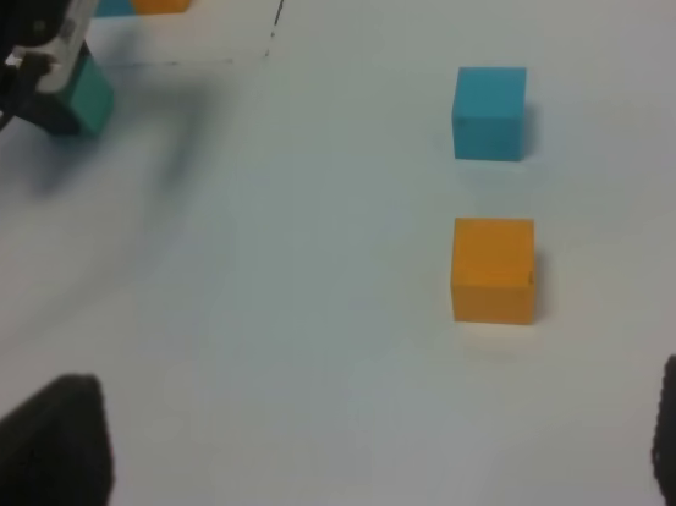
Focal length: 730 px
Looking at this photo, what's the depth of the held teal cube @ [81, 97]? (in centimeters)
47.0 centimetres

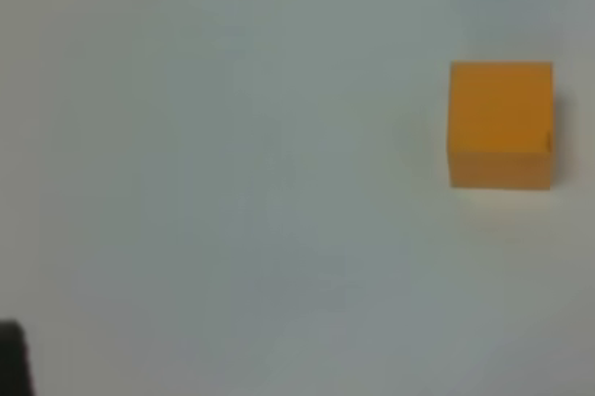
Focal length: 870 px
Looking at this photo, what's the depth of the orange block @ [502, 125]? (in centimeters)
32.8 centimetres

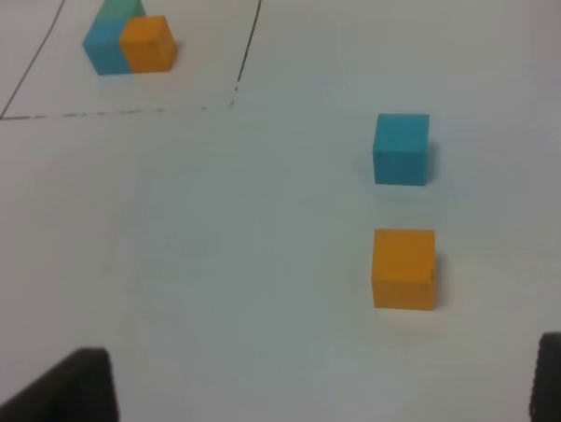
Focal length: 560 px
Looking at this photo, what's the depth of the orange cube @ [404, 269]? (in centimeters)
35.2 centimetres

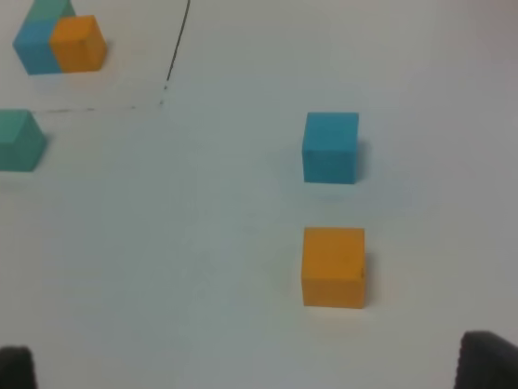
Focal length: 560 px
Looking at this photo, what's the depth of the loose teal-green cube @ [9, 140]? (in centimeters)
46.4 centimetres

